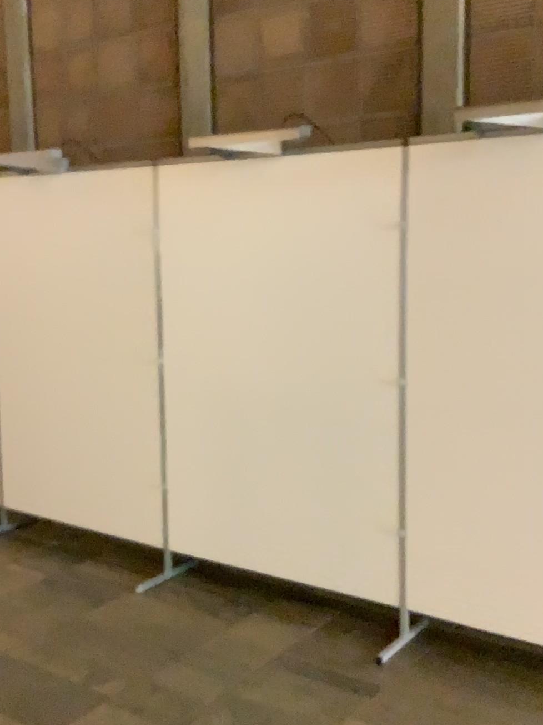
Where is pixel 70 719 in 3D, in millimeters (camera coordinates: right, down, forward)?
(-675, 1190, 3017)

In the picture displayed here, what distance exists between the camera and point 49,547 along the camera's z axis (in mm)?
4595

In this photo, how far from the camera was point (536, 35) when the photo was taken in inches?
127

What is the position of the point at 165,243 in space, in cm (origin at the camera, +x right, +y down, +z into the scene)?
(-48, -54, 403)

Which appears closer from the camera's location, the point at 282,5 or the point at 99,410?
the point at 282,5

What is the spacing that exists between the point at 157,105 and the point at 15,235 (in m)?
1.02

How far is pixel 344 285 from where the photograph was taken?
3.55 meters

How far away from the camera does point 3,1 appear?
16.0ft

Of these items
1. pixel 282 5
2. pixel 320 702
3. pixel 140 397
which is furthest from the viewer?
pixel 140 397

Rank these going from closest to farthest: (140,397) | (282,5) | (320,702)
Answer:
1. (320,702)
2. (282,5)
3. (140,397)

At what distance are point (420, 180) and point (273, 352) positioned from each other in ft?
3.09

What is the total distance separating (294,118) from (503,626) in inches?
87.2

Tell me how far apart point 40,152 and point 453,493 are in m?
2.87

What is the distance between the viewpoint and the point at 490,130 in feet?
10.6

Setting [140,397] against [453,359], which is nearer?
[453,359]

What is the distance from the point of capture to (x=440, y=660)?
136 inches

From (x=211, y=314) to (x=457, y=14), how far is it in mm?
1571

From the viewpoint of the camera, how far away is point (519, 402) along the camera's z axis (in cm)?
319

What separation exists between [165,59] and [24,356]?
1693mm

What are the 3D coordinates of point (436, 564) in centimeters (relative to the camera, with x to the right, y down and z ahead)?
(63, 77, 348)

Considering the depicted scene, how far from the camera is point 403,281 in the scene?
3398 millimetres

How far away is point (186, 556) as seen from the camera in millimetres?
4254

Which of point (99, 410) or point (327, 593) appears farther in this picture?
point (99, 410)
